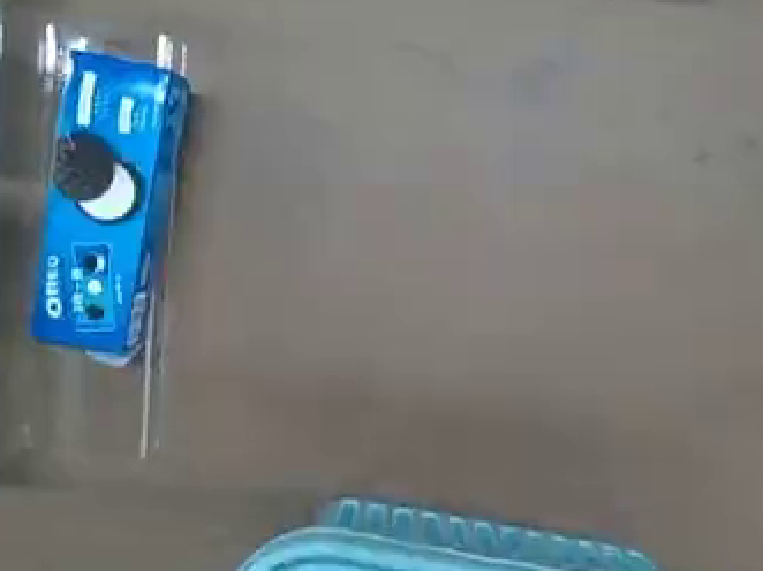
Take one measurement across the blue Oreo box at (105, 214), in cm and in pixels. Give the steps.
Actual size ≈ 17.4 cm
Endpoints: (83, 349), (131, 61)
Size in pixels = √((131 − 83)² + (349 − 61)²) = 292 px
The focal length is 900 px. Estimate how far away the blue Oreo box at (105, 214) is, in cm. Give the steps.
Distance from the camera = focal length × actual size / size in pixels = 900 × 17.4 / 292 = 53.6 cm
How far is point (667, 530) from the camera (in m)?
0.66
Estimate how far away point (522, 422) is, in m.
0.65
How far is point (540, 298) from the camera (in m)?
0.63
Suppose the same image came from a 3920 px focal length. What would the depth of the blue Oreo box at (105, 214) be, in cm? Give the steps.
Distance from the camera = focal length × actual size / size in pixels = 3920 × 17.4 / 292 = 233.6 cm
